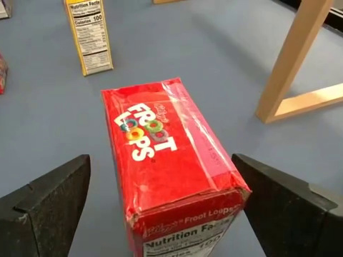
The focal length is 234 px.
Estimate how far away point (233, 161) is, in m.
0.10
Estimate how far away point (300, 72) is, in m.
0.31
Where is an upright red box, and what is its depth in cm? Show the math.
Position in the image: (168, 157)
Edges: (118, 180), (230, 159)
Apparent span = √((230 - 118)² + (180 - 159)²) = 114 px
Real span ≈ 3.8 cm
Depth = focal length × real span / apparent span = 234 × 3.8 / 114 = 7.8 cm
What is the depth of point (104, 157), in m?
0.23
